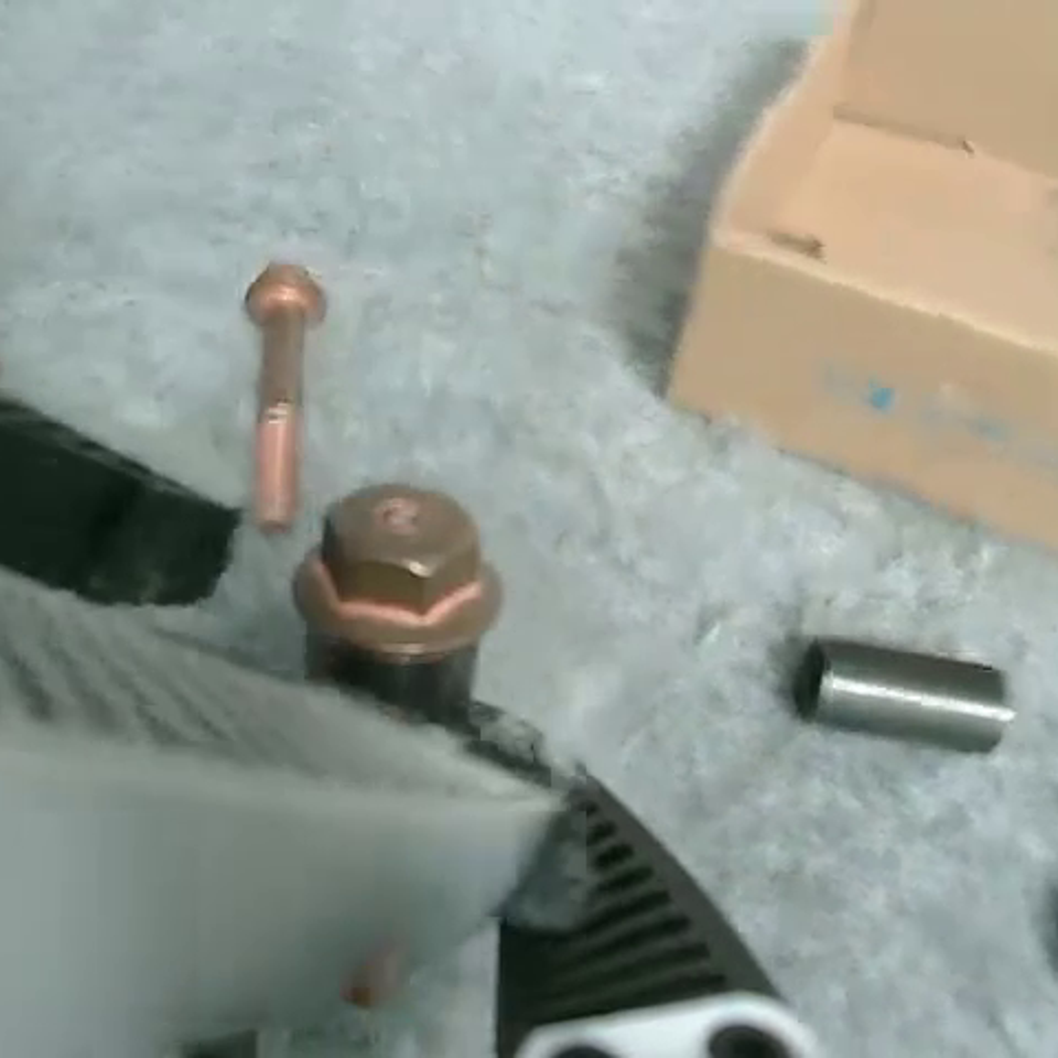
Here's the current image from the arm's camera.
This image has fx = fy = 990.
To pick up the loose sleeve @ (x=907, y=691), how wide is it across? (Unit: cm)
around 1.7 cm
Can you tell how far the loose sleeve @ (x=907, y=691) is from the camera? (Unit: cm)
around 18.9 cm
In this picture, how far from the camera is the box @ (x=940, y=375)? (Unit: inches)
around 8.1 in
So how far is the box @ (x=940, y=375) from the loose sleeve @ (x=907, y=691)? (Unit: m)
around 0.066 m
